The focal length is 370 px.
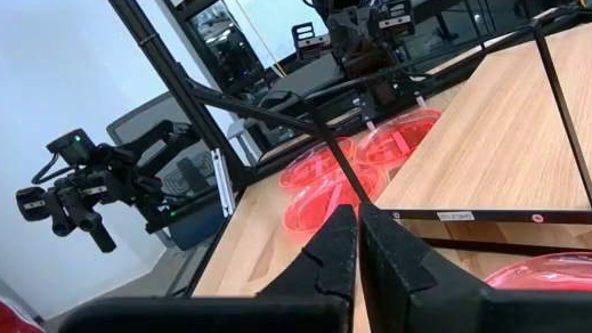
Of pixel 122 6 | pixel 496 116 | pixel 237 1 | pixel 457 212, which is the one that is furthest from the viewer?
pixel 237 1

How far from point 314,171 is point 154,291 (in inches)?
89.18

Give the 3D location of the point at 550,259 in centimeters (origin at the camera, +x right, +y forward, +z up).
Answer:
(19.6, 27.3, -7.2)

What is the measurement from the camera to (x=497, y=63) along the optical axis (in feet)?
1.78

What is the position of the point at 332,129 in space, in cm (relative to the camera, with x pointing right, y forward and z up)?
(8.1, 79.9, 8.1)

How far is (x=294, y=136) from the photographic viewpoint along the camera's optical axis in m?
0.93

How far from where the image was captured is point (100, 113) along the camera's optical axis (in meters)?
2.56

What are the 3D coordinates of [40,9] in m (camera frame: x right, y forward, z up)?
(-1.565, 2.341, 0.965)

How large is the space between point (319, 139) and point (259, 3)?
259.4 centimetres

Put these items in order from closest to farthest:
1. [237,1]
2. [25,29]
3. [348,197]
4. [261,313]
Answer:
[261,313]
[348,197]
[25,29]
[237,1]

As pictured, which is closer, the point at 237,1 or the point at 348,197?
the point at 348,197

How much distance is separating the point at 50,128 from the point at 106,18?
0.80 metres

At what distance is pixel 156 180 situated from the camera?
0.91 meters

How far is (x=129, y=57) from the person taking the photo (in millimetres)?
2537

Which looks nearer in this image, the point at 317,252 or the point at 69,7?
the point at 317,252

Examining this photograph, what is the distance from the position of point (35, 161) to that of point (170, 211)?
2117 mm

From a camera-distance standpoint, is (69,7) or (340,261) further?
(69,7)

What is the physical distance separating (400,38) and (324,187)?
0.27m

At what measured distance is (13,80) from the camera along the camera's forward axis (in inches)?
93.38

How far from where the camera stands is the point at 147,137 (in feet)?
3.17

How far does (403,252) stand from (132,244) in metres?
3.05

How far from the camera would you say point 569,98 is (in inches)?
14.13

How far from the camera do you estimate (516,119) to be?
1.252 ft
